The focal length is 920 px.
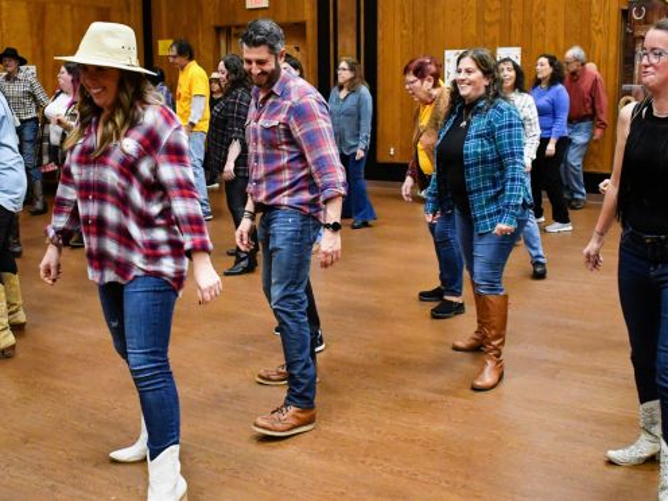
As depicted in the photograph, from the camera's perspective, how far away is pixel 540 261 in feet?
21.0

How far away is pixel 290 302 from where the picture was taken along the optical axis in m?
3.52

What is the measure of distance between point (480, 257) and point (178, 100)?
563cm

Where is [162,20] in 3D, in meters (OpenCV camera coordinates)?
(-2.48, -3.32, 13.35)

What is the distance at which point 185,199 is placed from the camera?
2.74 m

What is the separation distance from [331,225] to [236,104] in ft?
11.0

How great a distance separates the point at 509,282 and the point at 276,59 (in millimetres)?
3302

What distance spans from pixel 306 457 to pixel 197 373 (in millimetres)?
1200

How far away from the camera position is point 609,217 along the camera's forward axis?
10.0ft

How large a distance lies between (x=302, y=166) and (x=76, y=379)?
1665mm

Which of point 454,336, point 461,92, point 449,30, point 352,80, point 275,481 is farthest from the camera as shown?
point 449,30

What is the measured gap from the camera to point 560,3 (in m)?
10.4

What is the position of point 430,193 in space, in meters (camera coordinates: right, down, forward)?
(0.48, -0.28, 4.52)

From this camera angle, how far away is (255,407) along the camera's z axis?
397 centimetres

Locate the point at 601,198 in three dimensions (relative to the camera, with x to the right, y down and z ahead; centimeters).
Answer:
(309, -60, 1049)

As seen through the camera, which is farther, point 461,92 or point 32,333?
point 32,333

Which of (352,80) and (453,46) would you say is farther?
(453,46)

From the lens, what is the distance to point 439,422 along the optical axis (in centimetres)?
373

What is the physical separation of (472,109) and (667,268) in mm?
1631

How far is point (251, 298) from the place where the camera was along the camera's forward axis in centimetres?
595

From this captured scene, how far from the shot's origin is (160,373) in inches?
110

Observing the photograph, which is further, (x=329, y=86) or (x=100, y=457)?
(x=329, y=86)

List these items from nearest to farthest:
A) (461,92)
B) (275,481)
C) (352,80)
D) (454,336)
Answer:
1. (275,481)
2. (461,92)
3. (454,336)
4. (352,80)
